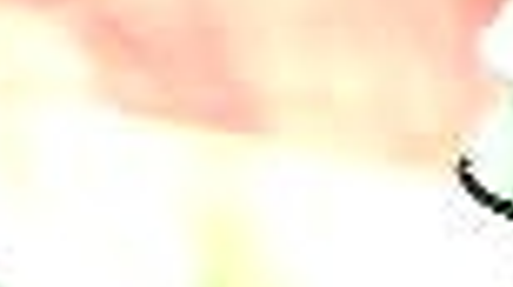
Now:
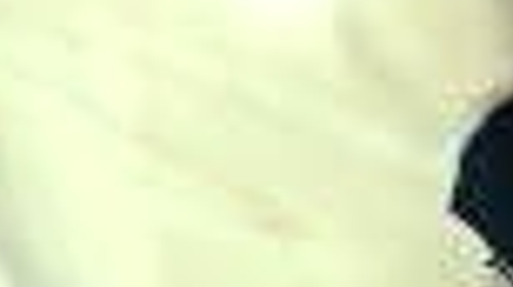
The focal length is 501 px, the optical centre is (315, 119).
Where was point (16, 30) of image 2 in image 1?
[334, 73]
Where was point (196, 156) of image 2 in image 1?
[452, 128]
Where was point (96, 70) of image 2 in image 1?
[396, 92]
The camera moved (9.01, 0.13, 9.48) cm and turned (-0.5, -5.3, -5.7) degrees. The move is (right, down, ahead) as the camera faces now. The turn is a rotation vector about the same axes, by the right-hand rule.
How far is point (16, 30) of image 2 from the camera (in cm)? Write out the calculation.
In image 1: (334, 73)
Lens distortion: too large to triangulate
Estimated depth ≈ 9.6 cm
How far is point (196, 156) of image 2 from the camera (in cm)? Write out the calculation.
In image 1: (452, 128)
Lens distortion: small
Without the rotation = (452, 128) rotated by (0.5, 5.3, 5.7) degrees = (502, 140)
Disparity in x = 502 − 196 = 306 px
Pixels from centre = 502 − 315 = 187 px
Depth = (focal length × move right − pixels from centre × move ahead) / disparity = (501 × 9.01 − 187 × 9.48) / 306 = (4514.01 − 1772.76) / 306 = 2741.25 / 306 = 9.0 cm
